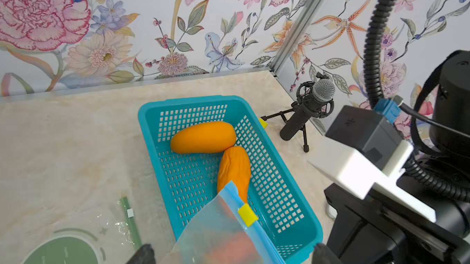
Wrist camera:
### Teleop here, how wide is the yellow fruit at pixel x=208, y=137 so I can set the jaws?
For the yellow fruit at pixel x=208, y=137, the width is 6.0 cm.

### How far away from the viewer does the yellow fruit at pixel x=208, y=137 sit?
From where the picture was taken, the yellow fruit at pixel x=208, y=137 is about 50.3 cm away.

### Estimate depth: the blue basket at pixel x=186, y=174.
The blue basket at pixel x=186, y=174 appears at a camera distance of 50.3 cm.

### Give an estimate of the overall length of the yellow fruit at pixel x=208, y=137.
A ruler laid along the yellow fruit at pixel x=208, y=137 would read about 14.5 cm.

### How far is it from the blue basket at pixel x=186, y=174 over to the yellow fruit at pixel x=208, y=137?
The distance separating the blue basket at pixel x=186, y=174 and the yellow fruit at pixel x=208, y=137 is roughly 9.0 cm.

